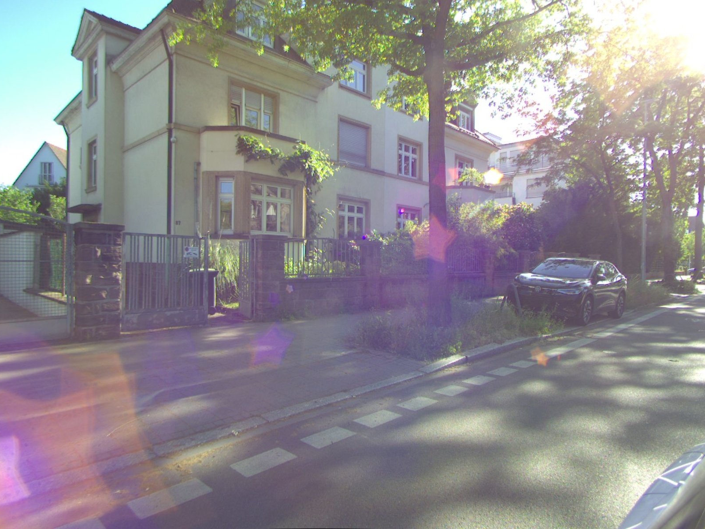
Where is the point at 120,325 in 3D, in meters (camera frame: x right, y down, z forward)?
(-3.84, 0.98, 6.97)

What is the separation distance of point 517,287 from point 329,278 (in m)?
4.22

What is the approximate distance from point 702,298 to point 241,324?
20216 mm

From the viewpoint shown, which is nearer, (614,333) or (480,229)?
(614,333)

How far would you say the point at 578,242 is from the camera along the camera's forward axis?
2719cm

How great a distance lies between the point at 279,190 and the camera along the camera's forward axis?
14.3 m

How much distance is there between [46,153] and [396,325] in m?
58.3

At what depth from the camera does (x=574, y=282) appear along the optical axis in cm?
1096

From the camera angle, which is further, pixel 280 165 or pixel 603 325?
pixel 280 165

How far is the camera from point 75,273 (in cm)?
665

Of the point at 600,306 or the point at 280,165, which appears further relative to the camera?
the point at 280,165

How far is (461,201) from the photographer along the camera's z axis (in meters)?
23.4

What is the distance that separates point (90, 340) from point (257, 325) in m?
2.93

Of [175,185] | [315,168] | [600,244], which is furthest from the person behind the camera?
[600,244]

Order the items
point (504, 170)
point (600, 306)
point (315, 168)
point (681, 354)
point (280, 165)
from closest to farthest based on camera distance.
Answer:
1. point (681, 354)
2. point (600, 306)
3. point (280, 165)
4. point (315, 168)
5. point (504, 170)

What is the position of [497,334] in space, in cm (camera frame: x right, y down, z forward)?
(262, 123, 822)

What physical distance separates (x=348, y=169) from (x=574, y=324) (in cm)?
1063

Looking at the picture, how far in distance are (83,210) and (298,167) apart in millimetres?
8617

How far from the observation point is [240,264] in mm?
10096

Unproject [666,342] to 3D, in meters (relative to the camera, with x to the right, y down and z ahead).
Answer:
(5.88, 1.40, 8.71)

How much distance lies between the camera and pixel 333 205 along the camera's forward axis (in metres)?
17.6

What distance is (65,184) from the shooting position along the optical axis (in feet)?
68.6

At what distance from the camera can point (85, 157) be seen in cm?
1662
